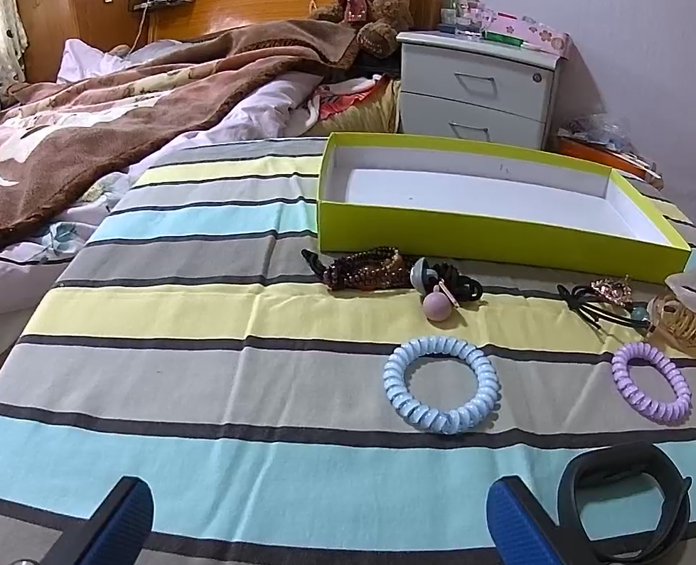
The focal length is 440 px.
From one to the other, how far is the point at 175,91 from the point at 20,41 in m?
1.84

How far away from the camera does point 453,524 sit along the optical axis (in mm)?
137

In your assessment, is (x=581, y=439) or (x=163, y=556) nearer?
(x=163, y=556)

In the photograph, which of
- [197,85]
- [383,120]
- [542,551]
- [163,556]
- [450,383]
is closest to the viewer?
[542,551]

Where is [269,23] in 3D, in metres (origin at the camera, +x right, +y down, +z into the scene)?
(-0.208, -0.762, 1.097)

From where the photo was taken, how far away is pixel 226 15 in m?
1.64

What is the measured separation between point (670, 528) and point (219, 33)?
2.05m

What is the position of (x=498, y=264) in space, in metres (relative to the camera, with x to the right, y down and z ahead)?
(0.097, -0.014, 0.272)

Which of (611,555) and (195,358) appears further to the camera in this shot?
(195,358)

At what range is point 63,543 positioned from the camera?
2.53 inches

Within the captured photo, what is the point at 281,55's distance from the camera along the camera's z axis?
1.00m

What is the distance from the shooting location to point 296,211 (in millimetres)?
319

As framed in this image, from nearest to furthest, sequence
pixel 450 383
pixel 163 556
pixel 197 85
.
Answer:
pixel 163 556, pixel 450 383, pixel 197 85

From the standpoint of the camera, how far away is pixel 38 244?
17.24 inches

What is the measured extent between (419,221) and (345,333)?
0.09 metres

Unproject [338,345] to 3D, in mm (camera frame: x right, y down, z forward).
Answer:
(-4, 30, 209)

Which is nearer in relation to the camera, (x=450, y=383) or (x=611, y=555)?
(x=611, y=555)

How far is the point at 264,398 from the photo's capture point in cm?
18.2

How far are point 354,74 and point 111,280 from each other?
3.555ft

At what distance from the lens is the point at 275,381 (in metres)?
0.19

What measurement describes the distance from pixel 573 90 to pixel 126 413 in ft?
5.03

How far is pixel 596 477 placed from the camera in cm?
14.4

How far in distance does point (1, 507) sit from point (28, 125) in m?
1.39
